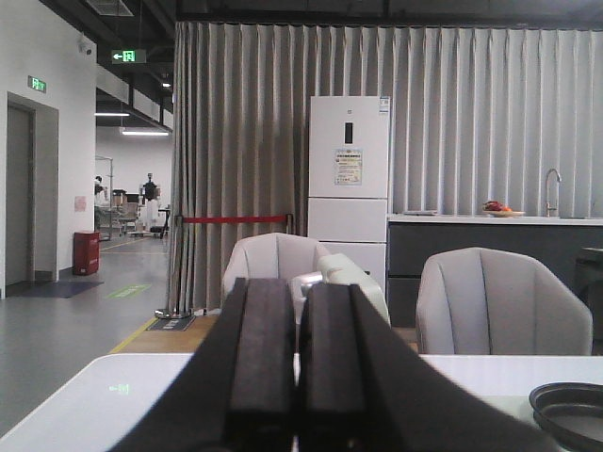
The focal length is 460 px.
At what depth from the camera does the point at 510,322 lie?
1.378 meters

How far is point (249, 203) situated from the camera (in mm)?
4162

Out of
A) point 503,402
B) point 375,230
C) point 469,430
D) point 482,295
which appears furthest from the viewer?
point 375,230

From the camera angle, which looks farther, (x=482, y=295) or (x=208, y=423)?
(x=482, y=295)

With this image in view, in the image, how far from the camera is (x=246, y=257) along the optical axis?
1.752 meters

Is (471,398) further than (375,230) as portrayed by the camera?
No

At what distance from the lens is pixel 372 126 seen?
3.396m

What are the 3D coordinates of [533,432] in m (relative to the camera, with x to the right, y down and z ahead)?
(0.033, 0.033, 0.067)

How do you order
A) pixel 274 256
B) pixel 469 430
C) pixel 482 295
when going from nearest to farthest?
1. pixel 469 430
2. pixel 482 295
3. pixel 274 256

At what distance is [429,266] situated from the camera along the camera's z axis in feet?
4.666

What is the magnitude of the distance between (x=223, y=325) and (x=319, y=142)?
3.355 meters

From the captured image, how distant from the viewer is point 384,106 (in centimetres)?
340.3

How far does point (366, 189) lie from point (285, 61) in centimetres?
150.4

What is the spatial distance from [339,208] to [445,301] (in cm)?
204.6

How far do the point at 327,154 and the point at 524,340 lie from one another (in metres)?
2.235

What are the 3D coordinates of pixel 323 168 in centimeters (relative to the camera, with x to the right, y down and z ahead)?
(15.8, -27.3, 340.8)

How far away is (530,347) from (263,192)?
3044mm

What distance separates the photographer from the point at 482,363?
875 mm

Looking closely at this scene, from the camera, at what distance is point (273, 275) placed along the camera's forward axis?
1795 millimetres

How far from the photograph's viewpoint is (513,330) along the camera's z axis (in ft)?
4.494

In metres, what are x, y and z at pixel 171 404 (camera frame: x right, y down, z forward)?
(-0.020, 0.031, 0.072)

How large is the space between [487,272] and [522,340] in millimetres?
214

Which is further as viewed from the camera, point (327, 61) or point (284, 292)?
point (327, 61)
